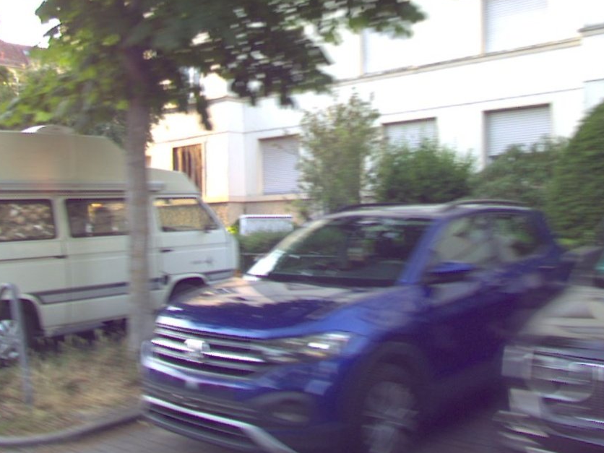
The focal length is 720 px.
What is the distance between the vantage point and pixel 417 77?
1829cm

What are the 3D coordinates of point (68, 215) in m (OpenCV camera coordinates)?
(-2.63, -0.12, 8.00)

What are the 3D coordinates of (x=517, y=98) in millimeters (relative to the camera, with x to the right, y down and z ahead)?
(4938, -2852, 16743)

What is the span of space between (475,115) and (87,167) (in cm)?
1143

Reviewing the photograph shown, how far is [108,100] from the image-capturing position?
744 cm

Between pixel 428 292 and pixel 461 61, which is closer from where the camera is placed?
pixel 428 292

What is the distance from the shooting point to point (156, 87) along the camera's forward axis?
7.01 m

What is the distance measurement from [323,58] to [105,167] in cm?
333

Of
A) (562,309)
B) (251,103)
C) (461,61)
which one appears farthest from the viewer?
(461,61)

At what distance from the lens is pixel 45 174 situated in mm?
7852

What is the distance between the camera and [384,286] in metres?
4.46

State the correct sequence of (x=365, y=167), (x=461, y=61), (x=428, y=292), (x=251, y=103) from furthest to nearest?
(x=461, y=61), (x=365, y=167), (x=251, y=103), (x=428, y=292)

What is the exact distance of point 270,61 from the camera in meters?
7.58

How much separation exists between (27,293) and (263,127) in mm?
14751

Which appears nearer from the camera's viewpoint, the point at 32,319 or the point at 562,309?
the point at 562,309

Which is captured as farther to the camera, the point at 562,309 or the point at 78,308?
the point at 78,308

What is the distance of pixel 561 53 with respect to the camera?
52.8 ft

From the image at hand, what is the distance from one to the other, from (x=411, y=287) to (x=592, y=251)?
105cm

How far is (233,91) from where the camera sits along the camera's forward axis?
294 inches

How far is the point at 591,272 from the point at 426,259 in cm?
99

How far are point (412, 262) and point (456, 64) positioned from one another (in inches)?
547

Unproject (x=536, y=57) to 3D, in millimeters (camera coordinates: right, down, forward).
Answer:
(5258, -3702, 16428)

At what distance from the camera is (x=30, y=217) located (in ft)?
25.1
